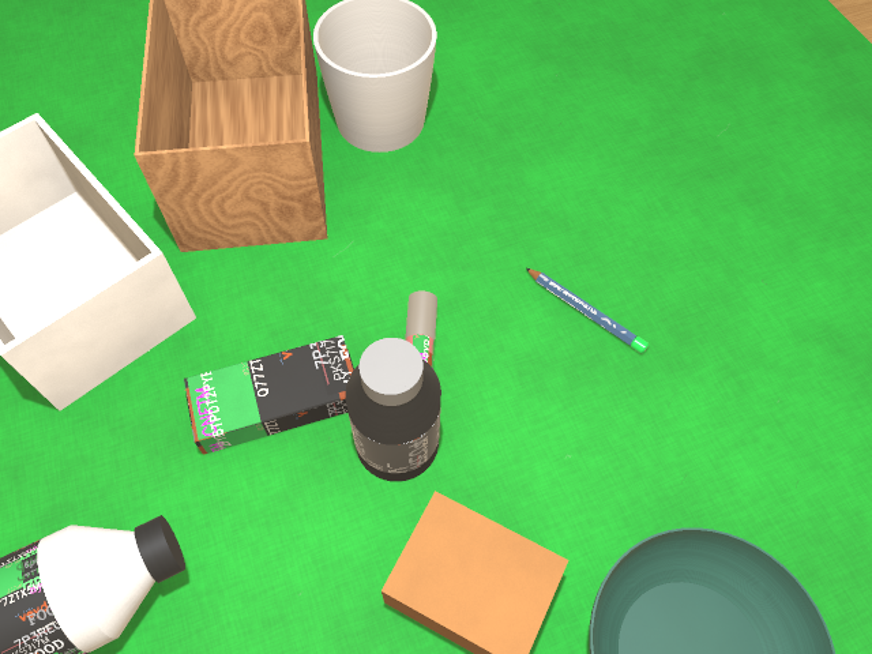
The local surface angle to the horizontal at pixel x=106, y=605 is 58 deg.
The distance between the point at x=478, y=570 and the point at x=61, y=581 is 19cm.
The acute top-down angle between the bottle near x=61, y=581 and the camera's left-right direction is 28 deg.
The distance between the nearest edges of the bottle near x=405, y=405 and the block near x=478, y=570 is 2cm.
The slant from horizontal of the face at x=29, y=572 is 13 deg.
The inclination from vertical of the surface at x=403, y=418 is 30 deg.
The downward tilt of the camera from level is 60 deg.
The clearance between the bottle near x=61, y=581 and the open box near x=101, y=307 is 9cm.
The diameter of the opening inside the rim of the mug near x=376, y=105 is 8cm.
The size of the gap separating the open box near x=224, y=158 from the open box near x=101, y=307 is 2cm.
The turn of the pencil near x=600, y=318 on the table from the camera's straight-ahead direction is 51 deg.
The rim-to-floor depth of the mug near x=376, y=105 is 7cm.
